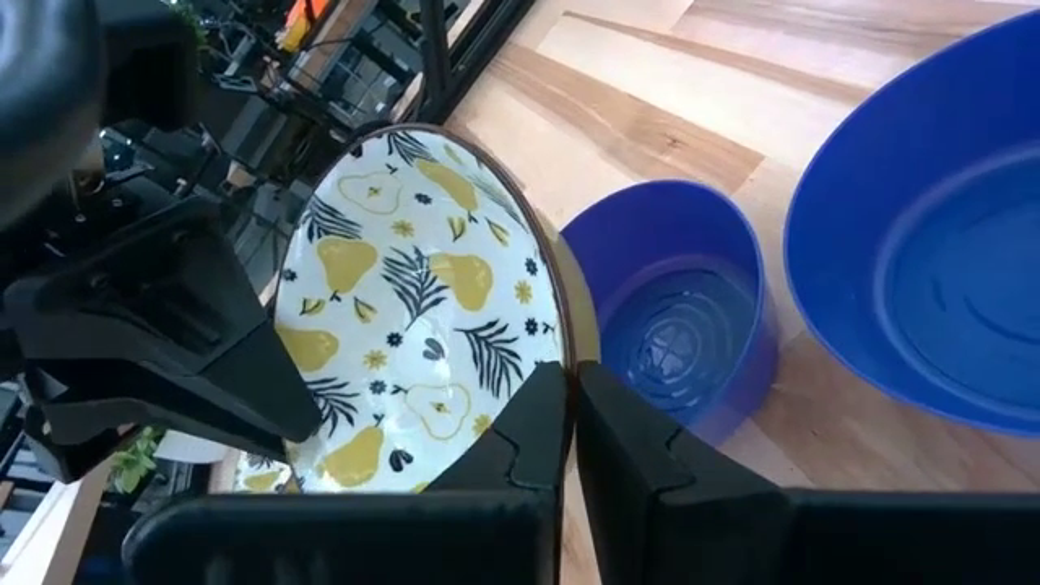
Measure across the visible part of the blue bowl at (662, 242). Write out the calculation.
Physical span ≈ 11.0 cm
Opposite edges: (643, 185), (723, 439)
Span in pixels = √((723 − 643)² + (439 − 185)²) = 266 px
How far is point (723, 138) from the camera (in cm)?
27.2
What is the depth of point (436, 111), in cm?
55.3
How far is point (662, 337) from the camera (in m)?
0.248
